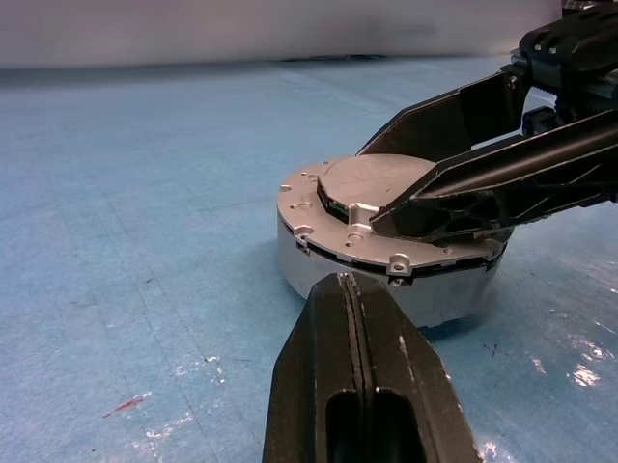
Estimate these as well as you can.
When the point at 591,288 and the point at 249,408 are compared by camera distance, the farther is the point at 591,288.
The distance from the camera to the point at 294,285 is 14.3 cm.
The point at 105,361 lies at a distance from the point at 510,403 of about 13.9 cm.
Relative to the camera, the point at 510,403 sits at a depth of 12.8 cm.
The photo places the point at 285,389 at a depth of 6.3 cm.
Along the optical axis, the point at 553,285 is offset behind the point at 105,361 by 5.2 cm.
